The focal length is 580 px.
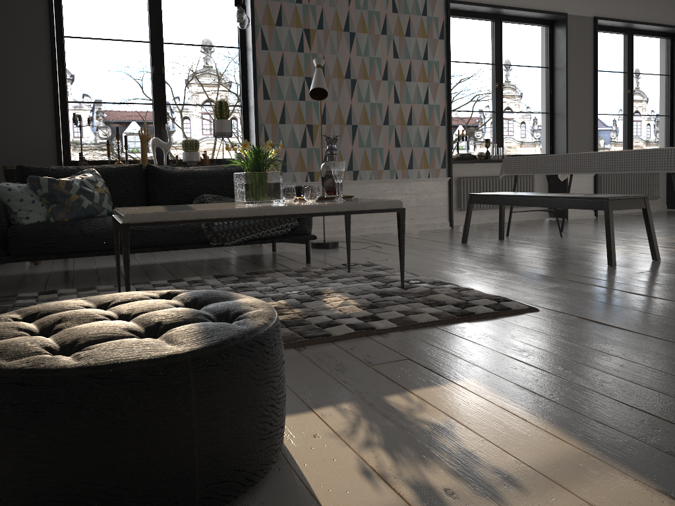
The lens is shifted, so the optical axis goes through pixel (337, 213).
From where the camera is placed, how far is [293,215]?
291 cm

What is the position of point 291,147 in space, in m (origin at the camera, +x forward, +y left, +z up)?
(6.00, 0.48, 0.67)

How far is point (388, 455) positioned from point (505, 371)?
27.5 inches

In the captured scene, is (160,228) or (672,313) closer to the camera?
(672,313)

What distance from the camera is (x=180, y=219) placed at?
270 cm

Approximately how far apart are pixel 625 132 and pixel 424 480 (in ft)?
26.9

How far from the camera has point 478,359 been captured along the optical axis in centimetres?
203

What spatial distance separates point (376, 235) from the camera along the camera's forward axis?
624 cm

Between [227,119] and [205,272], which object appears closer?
[205,272]

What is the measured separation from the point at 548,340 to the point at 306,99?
14.2 ft

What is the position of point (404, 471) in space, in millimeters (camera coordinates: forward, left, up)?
(1277, -146, -566)

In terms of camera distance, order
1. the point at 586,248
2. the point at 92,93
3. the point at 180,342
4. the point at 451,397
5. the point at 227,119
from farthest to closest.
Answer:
the point at 92,93
the point at 227,119
the point at 586,248
the point at 451,397
the point at 180,342

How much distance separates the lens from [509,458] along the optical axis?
132 cm

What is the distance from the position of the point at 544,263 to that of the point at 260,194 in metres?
2.14

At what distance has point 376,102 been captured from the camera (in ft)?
20.9

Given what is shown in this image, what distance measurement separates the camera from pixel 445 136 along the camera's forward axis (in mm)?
6761

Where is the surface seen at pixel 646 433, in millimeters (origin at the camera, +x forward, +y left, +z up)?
(1430, -757, -540)

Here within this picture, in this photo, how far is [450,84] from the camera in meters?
6.71

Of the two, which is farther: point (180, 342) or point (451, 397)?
point (451, 397)

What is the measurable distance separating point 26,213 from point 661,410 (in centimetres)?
361

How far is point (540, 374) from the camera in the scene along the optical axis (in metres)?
1.86

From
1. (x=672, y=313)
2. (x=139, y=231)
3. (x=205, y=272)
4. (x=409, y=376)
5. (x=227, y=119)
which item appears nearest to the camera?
(x=409, y=376)

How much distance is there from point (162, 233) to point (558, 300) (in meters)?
2.47
